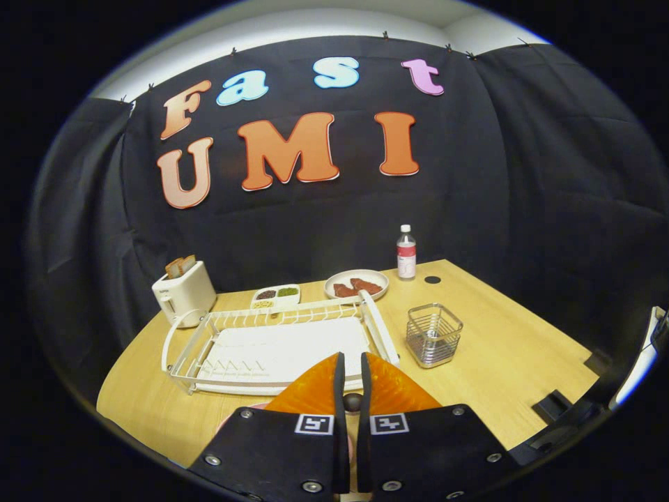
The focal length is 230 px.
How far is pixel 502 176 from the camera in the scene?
726mm

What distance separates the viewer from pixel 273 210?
77.4 centimetres

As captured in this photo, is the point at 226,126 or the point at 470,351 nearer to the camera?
the point at 470,351

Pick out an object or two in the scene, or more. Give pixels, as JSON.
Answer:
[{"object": "pink plate", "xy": [223, 421]}]

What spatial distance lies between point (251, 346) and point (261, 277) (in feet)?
1.40

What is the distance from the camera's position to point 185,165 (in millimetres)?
695

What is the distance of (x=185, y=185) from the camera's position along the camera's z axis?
0.72 meters

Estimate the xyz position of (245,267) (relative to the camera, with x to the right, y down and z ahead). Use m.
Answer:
(-0.339, 0.068, 0.821)

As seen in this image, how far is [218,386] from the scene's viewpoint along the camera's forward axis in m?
0.27

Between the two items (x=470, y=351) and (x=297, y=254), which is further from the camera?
(x=297, y=254)

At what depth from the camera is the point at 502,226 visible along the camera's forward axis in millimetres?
782

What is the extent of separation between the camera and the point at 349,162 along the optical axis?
746 mm

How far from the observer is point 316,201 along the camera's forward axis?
2.544ft

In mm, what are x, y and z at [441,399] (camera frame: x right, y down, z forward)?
(146, 237, 227)

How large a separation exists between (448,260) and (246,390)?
867 mm

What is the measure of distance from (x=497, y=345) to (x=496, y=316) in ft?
0.39

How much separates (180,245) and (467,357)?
1.02 meters

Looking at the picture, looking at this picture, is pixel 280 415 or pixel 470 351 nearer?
pixel 280 415
